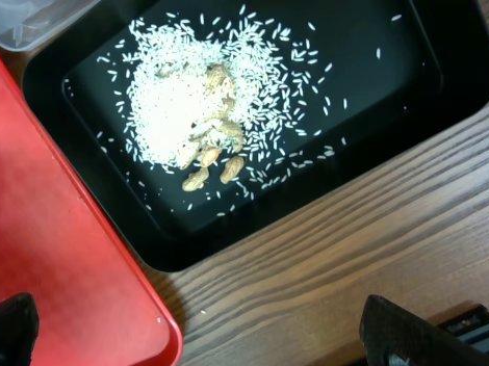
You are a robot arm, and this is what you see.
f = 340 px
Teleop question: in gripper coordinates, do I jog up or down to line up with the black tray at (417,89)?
It's up.
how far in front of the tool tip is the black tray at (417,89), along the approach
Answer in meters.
Approx. 0.183 meters.
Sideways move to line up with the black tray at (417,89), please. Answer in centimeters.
Should be 16.0 centimeters to the right.
